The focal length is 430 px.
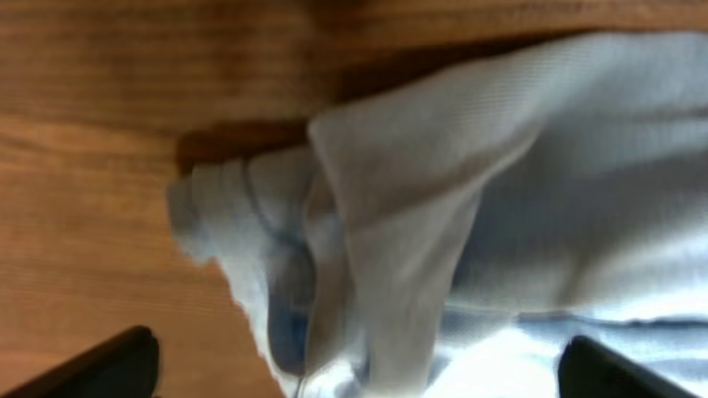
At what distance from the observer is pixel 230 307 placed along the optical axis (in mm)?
186

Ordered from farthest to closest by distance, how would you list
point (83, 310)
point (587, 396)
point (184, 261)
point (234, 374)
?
point (234, 374) → point (83, 310) → point (184, 261) → point (587, 396)

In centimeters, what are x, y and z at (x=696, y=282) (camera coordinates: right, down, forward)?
(7.3, 1.8, 8.9)

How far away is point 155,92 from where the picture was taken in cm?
11.4

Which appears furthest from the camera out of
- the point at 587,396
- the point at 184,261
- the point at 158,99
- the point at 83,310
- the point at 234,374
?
the point at 234,374

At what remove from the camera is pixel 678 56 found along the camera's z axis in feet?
0.300

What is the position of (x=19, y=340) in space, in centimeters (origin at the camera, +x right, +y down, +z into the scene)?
(-17.8, 7.5, 22.9)

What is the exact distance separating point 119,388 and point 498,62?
100mm

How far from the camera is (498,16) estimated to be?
0.091 metres

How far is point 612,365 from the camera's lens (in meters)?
0.076

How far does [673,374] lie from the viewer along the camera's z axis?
174mm

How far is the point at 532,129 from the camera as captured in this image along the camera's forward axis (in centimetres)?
9.4

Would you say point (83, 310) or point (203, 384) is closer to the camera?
point (83, 310)

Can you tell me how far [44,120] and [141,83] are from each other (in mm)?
36

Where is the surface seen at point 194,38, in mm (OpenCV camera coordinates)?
(-38, -38, 102)

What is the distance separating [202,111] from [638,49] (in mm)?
107

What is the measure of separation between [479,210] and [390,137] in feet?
0.102

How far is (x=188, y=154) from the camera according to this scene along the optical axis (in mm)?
127

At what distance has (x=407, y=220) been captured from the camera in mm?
86

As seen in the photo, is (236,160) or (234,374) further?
(234,374)

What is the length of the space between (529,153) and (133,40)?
3.88 inches

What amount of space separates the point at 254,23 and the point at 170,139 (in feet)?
0.151

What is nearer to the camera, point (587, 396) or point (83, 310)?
point (587, 396)
